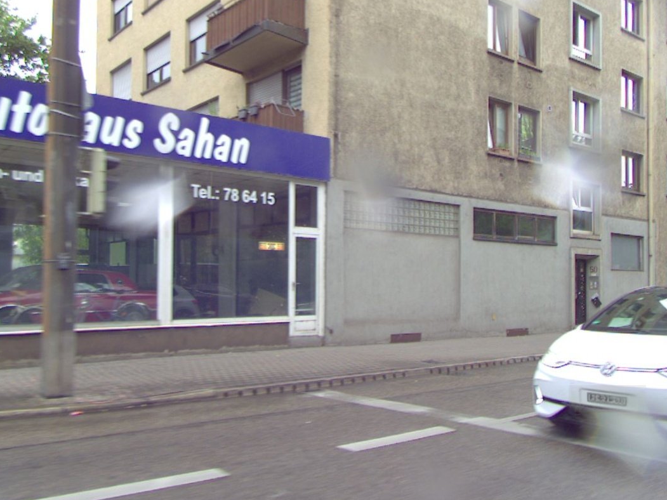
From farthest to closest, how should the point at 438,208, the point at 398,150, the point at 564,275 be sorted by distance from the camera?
1. the point at 564,275
2. the point at 438,208
3. the point at 398,150

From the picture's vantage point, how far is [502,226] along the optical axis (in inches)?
854

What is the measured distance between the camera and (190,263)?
18.5m

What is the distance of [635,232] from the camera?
24329 millimetres

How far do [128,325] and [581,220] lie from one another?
17061mm

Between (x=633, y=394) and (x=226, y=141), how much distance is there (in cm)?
851

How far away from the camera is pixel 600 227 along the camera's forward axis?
22437 mm

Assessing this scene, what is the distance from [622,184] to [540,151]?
5.63 m

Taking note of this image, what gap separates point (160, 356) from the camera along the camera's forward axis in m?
11.1

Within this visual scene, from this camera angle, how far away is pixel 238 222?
16801mm

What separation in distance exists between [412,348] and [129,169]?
702cm

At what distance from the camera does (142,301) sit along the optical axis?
12.2 metres

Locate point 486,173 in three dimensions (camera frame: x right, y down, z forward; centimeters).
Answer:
(421, -206, 1811)

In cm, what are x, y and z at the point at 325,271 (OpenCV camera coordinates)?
(-20, 46, 1406)

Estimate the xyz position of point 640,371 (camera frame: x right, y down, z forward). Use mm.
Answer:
(2757, 1064, 5989)

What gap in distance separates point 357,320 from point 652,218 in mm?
15606

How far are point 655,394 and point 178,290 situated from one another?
15.4 metres

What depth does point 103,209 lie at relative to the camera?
820 cm

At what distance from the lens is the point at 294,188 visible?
14.5 meters

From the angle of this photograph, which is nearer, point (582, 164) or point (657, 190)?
point (582, 164)

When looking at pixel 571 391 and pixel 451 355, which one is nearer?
pixel 571 391

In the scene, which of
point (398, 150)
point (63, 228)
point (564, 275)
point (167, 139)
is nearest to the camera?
point (63, 228)

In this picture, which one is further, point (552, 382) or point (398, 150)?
point (398, 150)
